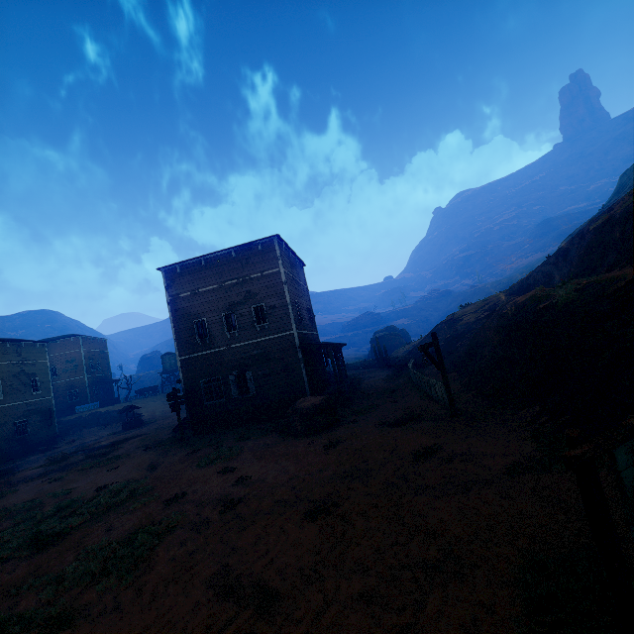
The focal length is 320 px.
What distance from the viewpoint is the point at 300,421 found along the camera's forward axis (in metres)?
14.2

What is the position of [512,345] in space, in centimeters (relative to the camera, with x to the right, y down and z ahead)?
(744, 107, 1206)

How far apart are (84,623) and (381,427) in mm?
9658

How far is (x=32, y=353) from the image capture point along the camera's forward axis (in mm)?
33406

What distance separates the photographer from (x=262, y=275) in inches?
783

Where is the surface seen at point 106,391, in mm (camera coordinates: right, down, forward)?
(-34095, 12114, 51344)

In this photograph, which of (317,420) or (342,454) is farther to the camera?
(317,420)

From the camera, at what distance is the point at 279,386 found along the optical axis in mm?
19234

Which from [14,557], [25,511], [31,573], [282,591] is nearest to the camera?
[282,591]

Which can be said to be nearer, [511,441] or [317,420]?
[511,441]

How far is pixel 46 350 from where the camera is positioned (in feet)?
115

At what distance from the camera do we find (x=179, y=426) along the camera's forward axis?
1898cm

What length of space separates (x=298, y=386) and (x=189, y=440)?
6.90 metres

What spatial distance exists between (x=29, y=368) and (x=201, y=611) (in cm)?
3931

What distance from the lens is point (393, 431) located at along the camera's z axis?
11.1 m

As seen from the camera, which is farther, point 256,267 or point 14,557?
point 256,267

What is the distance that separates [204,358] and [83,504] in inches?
388

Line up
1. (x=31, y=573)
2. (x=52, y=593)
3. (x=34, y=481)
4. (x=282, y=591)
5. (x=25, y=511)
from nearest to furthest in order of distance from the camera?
1. (x=282, y=591)
2. (x=52, y=593)
3. (x=31, y=573)
4. (x=25, y=511)
5. (x=34, y=481)

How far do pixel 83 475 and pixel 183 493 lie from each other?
33.8ft

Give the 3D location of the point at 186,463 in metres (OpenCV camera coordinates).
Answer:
(-5.73, 6.42, 13.94)

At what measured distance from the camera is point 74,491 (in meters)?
13.8

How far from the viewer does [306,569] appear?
539 centimetres

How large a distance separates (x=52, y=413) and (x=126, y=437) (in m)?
14.8
